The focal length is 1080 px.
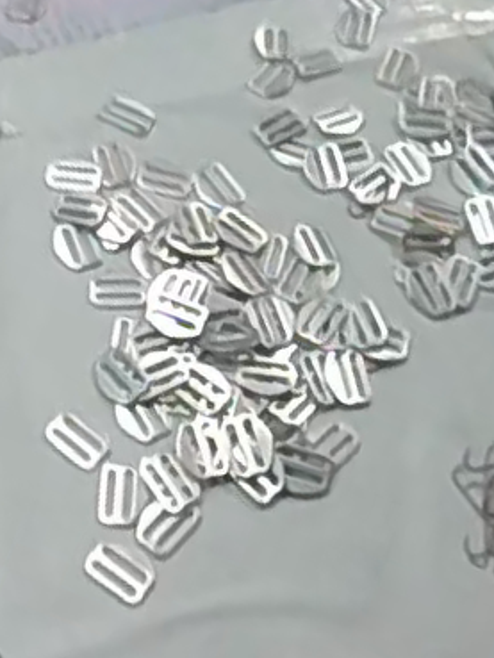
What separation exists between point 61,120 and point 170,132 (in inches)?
2.70

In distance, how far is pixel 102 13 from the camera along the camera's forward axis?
2.365 feet

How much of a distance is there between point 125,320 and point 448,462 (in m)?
0.188

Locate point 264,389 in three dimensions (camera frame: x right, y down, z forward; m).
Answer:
(0.009, 0.032, 0.579)

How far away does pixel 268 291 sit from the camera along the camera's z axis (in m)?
0.613

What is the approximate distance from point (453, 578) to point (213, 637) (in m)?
0.124

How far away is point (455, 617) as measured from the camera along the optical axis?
53.9 cm

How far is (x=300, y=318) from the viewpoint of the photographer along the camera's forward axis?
1.988 feet

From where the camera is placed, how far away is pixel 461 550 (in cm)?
55.6

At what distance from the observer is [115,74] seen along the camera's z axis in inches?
27.31

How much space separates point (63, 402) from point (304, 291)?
151 mm

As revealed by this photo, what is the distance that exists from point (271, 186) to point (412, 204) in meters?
0.086

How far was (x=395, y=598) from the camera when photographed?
538 millimetres

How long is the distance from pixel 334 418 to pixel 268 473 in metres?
0.050

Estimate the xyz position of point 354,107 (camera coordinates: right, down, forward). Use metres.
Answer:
(0.068, -0.142, 0.699)

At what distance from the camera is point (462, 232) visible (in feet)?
2.152

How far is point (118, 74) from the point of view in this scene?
2.273ft

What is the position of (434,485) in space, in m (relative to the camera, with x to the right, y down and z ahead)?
(0.095, 0.081, 0.570)
